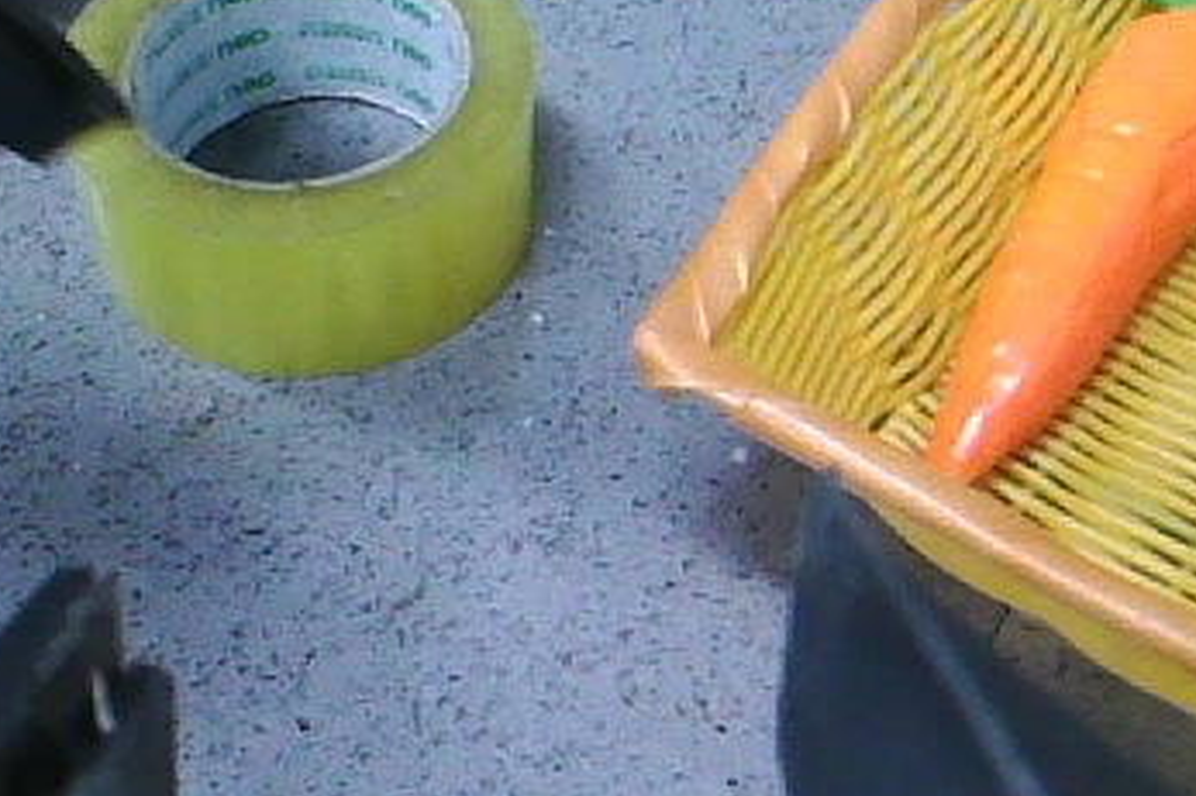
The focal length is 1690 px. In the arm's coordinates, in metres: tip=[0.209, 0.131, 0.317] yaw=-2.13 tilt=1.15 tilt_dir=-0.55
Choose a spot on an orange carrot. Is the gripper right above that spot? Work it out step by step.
Orange carrot: at (1156, 132)
Spot straight below the gripper: below the image
Error right in the image ≈ 0.149 m
Error up in the image ≈ 0.216 m
Image right, in the arm's axes = (cos(yaw), sin(yaw)) = (cos(-2.13), sin(-2.13)) = (-0.531, -0.848)
Image up, in the arm's axes = (-sin(yaw), cos(yaw)) = (0.848, -0.531)
Move = error right · image right + error up · image up = 0.149 · (-0.531, -0.848) + 0.216 · (0.848, -0.531) = (0.104, -0.241) m
New position = tip + move = (0.209, 0.131) + (0.104, -0.241) = (0.313, -0.110) m
Length of the move = √(0.104² + (-0.241)²) = 0.262 m
Lined up (within 0.02 m)? 0.262 ≥ 0.02, so no
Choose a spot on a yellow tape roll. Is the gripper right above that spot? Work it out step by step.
Yellow tape roll: at (346, 270)
Spot straight below the gripper: below the image
Error right in the image ≈ -0.029 m
Error up in the image ≈ 0.190 m
Image right, in the arm's axes = (cos(yaw), sin(yaw)) = (cos(-2.13), sin(-2.13)) = (-0.531, -0.848)
Image up, in the arm's axes = (-sin(yaw), cos(yaw)) = (0.848, -0.531)
Move = error right · image right + error up · image up = -0.029 · (-0.531, -0.848) + 0.190 · (0.848, -0.531) = (0.177, -0.076) m
New position = tip + move = (0.209, 0.131) + (0.177, -0.076) = (0.386, 0.055) m
Length of the move = √(0.177² + (-0.076)²) = 0.193 m
Lined up (within 0.02 m)? 0.193 ≥ 0.02, so no
